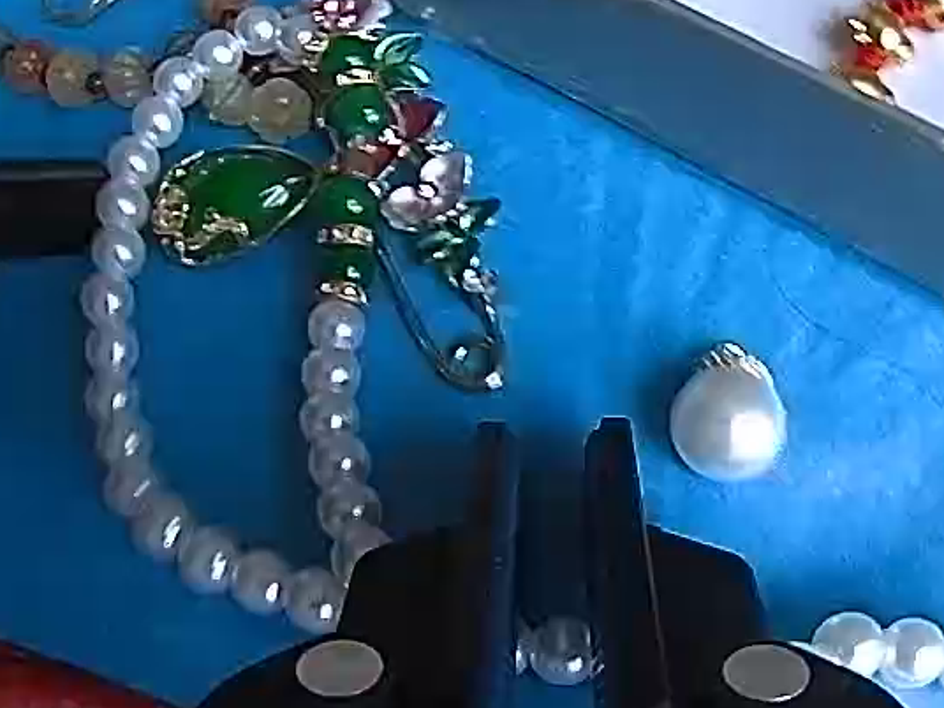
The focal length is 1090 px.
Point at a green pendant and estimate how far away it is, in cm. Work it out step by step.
Pixel: (229, 198)
Opposite edges: (153, 234), (301, 160)
Size in pixels = sqrt((301 - 153)^2 + (234 - 160)^2) = 165 px
Physical size: about 2.5 cm
Depth = focal length * physical size / size in pixels = 1090 * 2.5 / 165 = 16.5 cm
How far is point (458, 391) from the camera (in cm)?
13.8
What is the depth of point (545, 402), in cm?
13.7
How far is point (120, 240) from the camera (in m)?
0.146
